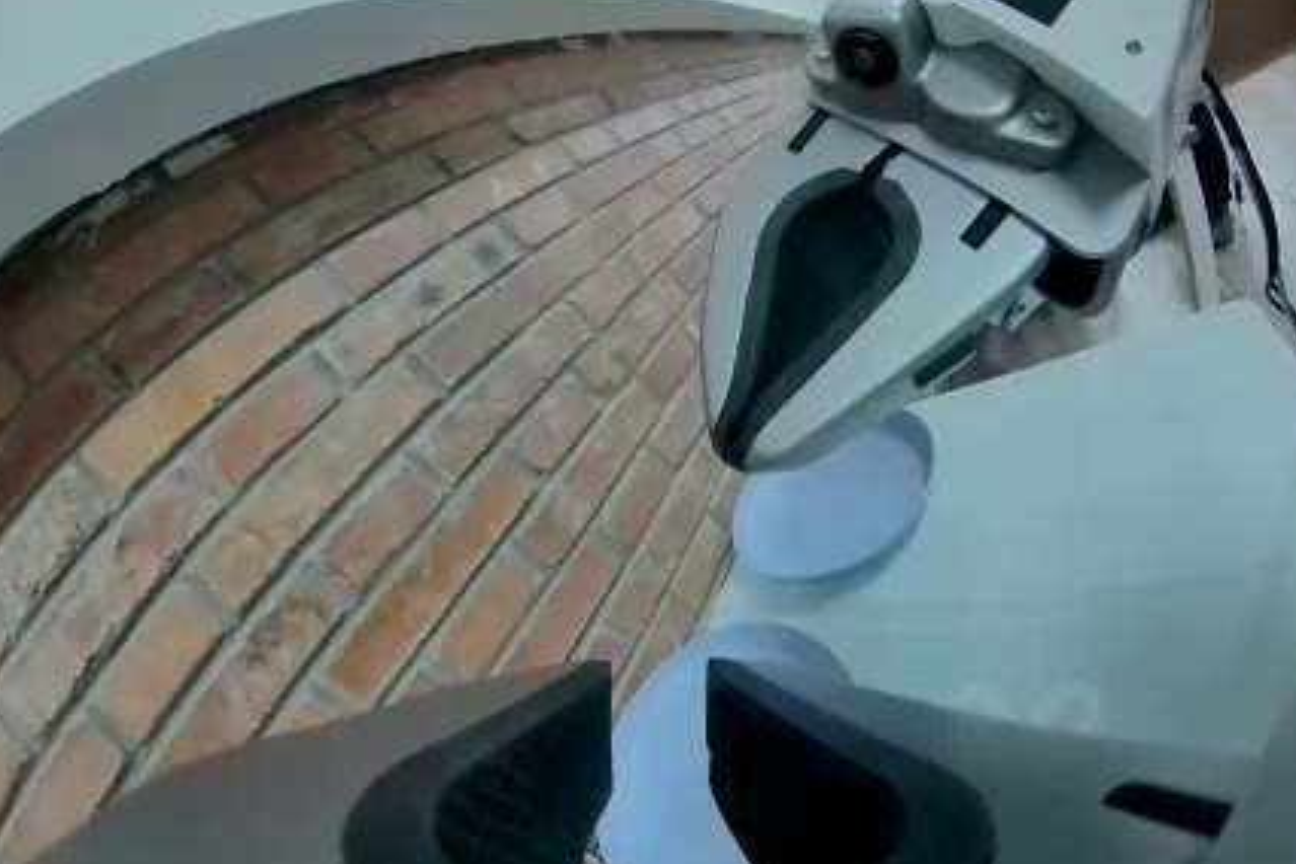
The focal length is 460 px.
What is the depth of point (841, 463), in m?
0.569
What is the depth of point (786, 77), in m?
1.452
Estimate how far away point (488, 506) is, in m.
0.408
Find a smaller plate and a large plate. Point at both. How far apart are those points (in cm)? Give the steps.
Smaller plate: at (835, 512), depth: about 51.9 cm
Large plate: at (667, 853), depth: about 31.6 cm
Gap across the image: about 33.2 cm
Depth gap = 51.9 - 31.6 = 20.3 cm
Total distance = sqrt(gap across the image^2 + depth gap^2) = sqrt(33.2^2 + 20.3^2) = 38.9 cm
